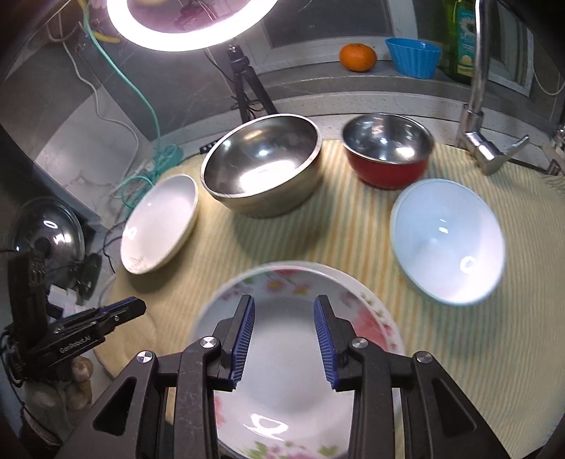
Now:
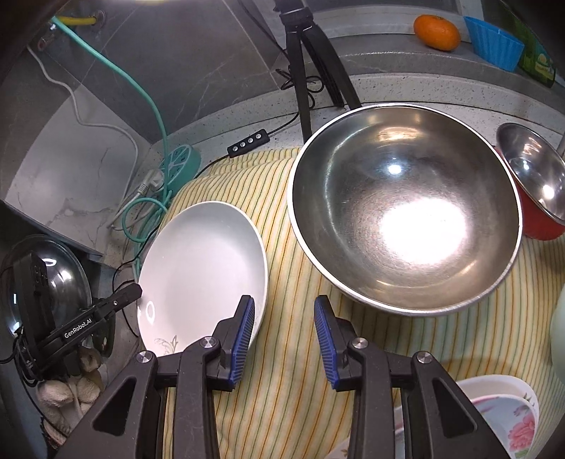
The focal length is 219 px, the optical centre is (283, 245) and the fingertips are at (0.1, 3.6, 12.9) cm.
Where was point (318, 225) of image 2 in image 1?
[217, 181]
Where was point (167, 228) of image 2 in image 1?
[149, 194]
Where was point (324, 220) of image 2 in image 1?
[223, 182]
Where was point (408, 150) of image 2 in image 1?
[270, 141]
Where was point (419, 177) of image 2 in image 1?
[275, 155]
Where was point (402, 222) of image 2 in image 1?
[259, 178]
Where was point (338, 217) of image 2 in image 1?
[228, 178]
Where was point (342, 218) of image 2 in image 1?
[233, 180]
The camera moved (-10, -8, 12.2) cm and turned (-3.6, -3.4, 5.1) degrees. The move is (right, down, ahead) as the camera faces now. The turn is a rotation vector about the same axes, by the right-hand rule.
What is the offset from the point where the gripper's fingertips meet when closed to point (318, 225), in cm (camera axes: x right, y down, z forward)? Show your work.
Same point in image 1: (217, 181)
Lens distortion: too large to triangulate
Depth by eye ≈ 13.1 cm
Right of the camera = (x − centre x) × depth / focal length = (318 − 283) × 13.1 / 219 = 2.1 cm
Down from the camera = (y − centre y) × depth / focal length = (225 − 245) × 13.1 / 219 = -1.2 cm
From the fingertips = (right, down, depth) − fingertips = (2.1, -1.2, 13.1) − (0.1, 3.6, 12.9) = (2.0, -4.8, 0.2) cm
Is that point where the fingertips would close? no
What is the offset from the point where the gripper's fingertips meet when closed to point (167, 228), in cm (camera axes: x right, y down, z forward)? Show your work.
Same point in image 1: (149, 194)
Lens distortion: too large to triangulate
Depth by eye ≈ 23.0 cm
Right of the camera ≈ -13.6 cm
Down from the camera ≈ -2.0 cm
From the fingertips = (right, down, depth) − fingertips = (-13.6, -2.0, 23.0) − (0.1, 3.6, 12.9) = (-13.7, -5.6, 10.1) cm
Is that point where the fingertips would close? no
